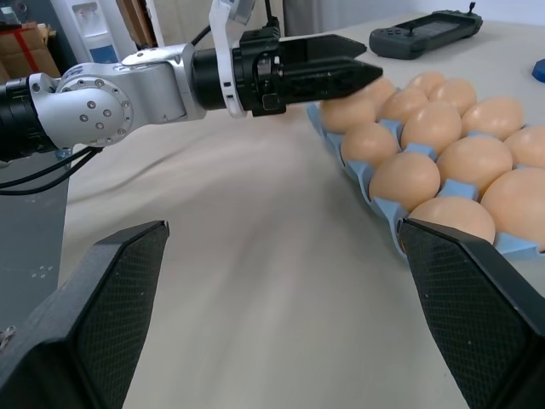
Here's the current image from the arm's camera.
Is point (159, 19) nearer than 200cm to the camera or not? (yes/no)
yes

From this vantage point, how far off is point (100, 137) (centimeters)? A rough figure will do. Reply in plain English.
The distance from the camera to point (100, 137) is 26cm.

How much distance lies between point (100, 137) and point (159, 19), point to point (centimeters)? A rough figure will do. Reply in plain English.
The distance separating point (100, 137) and point (159, 19) is roughly 93cm.

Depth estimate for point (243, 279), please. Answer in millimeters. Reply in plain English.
In this image, the depth of point (243, 279) is roughly 218mm.

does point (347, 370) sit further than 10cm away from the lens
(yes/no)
yes

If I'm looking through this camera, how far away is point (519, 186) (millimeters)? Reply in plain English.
In this image, the depth of point (519, 186) is roughly 179mm.

